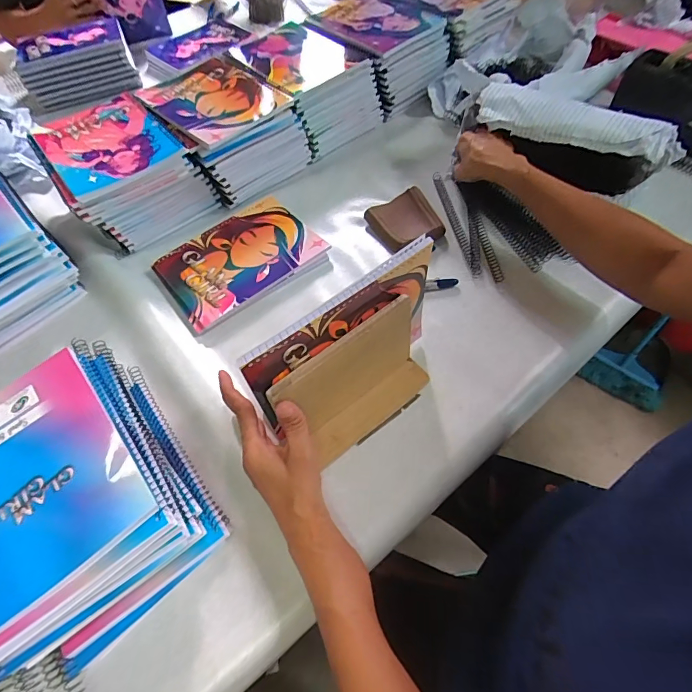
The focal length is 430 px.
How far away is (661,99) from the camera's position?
0.626 m

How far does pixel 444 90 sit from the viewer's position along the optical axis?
74.1 centimetres

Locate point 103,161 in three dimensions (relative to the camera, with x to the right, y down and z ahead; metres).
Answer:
(-0.315, -0.240, 0.557)

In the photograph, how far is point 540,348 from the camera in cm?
48.9

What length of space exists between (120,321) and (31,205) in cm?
33.3

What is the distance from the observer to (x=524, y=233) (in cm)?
58.7

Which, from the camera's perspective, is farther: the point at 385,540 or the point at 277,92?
the point at 277,92

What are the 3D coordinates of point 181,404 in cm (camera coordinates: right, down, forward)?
(-18.3, 6.4, 47.6)

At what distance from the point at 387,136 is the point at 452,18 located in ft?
0.718

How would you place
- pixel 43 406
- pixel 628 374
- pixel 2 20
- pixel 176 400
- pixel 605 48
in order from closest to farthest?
pixel 43 406
pixel 176 400
pixel 605 48
pixel 2 20
pixel 628 374

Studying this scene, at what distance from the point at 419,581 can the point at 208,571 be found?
0.279 metres

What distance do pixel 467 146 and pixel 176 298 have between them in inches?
17.09

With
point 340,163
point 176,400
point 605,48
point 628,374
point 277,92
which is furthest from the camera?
point 628,374

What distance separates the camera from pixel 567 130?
1.723 ft

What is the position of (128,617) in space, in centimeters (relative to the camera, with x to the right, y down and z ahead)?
(-18.1, 22.6, 35.7)

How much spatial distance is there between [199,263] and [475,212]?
39.8 centimetres

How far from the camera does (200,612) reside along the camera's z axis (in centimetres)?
36.3

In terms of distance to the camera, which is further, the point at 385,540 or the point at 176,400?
the point at 176,400

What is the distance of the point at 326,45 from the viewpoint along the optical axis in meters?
0.715

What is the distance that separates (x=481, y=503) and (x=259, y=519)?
353 millimetres

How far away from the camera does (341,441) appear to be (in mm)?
433

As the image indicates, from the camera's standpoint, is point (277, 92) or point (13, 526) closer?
point (13, 526)

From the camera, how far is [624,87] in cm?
65.1
